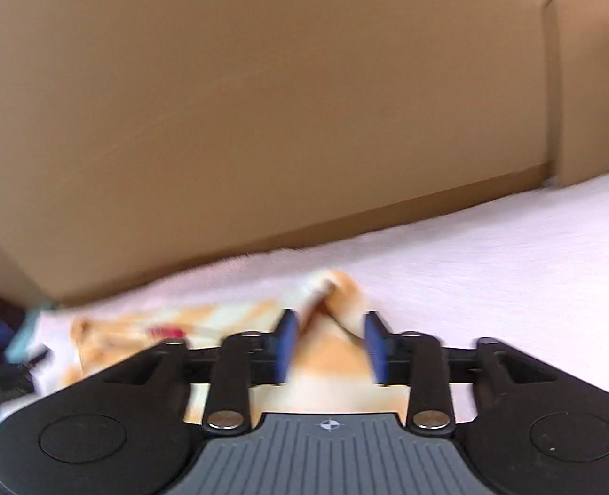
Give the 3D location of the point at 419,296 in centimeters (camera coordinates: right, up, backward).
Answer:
(8.0, -3.5, -23.5)

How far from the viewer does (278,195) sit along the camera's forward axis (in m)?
0.294

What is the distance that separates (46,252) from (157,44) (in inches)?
12.72

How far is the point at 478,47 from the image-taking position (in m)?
0.188

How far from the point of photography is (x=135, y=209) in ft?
1.026

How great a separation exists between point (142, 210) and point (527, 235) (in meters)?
0.339

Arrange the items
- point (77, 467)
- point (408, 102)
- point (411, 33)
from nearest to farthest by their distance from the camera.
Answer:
1. point (77, 467)
2. point (411, 33)
3. point (408, 102)

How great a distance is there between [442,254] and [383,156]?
0.089 m

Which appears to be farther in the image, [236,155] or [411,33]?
[236,155]

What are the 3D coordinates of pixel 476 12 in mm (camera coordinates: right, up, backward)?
(109, 155, -171)

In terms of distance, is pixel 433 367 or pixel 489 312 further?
pixel 489 312

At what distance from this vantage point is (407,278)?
0.252 m

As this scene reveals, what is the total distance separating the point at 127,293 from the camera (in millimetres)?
414

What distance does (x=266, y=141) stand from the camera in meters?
0.256

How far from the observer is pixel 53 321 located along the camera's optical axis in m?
0.481

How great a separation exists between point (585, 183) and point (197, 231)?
37.2 centimetres

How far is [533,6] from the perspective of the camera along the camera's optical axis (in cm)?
15.8

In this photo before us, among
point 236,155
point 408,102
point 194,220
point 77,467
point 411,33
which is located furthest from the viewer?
point 194,220

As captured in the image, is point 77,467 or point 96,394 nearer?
point 77,467

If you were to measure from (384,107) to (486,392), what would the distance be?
0.210m

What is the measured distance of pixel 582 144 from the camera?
22.4 centimetres

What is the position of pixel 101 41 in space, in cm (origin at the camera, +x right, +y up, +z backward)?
(-16.0, 15.5, -20.1)

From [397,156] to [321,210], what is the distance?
0.082 meters
